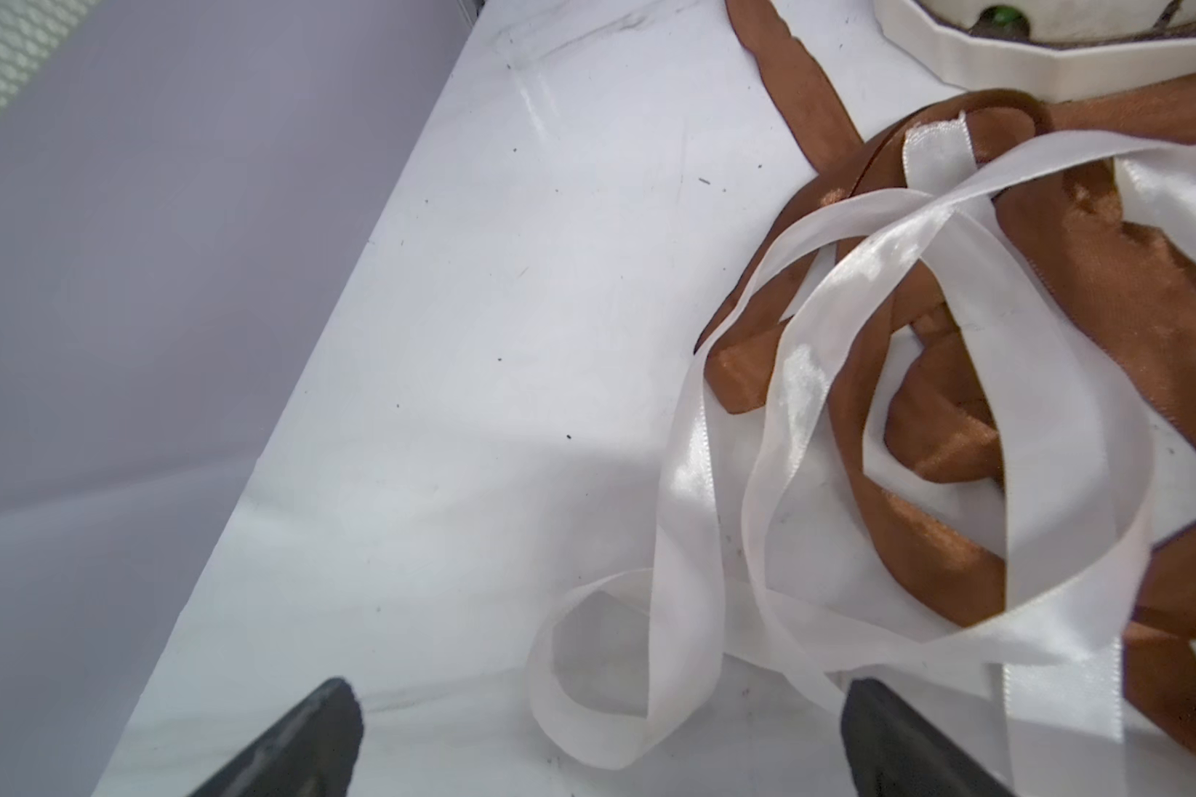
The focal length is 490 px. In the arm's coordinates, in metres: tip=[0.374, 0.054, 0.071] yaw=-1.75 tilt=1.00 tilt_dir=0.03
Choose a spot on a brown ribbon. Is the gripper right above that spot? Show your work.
Brown ribbon: pixel (1159, 303)
Going straight down, the gripper lands at: (664, 708)
Offset right in the image ~ 0.139 m
Offset up in the image ~ 0.086 m
Image right, in the arm's axes = (cos(yaw), sin(yaw)) = (cos(-1.75), sin(-1.75)) = (-0.178, -0.984)
Image up, in the arm's axes = (-sin(yaw), cos(yaw)) = (0.984, -0.178)
Move = offset right * image right + offset up * image up = 0.139 * (-0.178, -0.984) + 0.086 * (0.984, -0.178) = (0.060, -0.152) m
New position = tip + move = (0.374, 0.054) + (0.060, -0.152) = (0.434, -0.098) m
Distance to move = sqrt(0.060**2 + (-0.152)**2) = 0.163 m
Lined up (within 0.02 m)? 0.163 >= 0.02, so no
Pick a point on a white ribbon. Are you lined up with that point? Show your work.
White ribbon: pixel (683, 529)
Going straight down, the gripper lands at: (664, 708)
Offset right in the image ~ 0.009 m
Offset up in the image ~ 0.047 m
Image right, in the arm's axes = (cos(yaw), sin(yaw)) = (cos(-1.75), sin(-1.75)) = (-0.178, -0.984)
Image up, in the arm's axes = (-sin(yaw), cos(yaw)) = (0.984, -0.178)
Move = offset right * image right + offset up * image up = 0.009 * (-0.178, -0.984) + 0.047 * (0.984, -0.178) = (0.045, -0.017) m
New position = tip + move = (0.374, 0.054) + (0.045, -0.017) = (0.419, 0.037) m
Distance to move = sqrt(0.045**2 + (-0.017)**2) = 0.048 m
Lined up (within 0.02 m)? 0.048 >= 0.02, so no
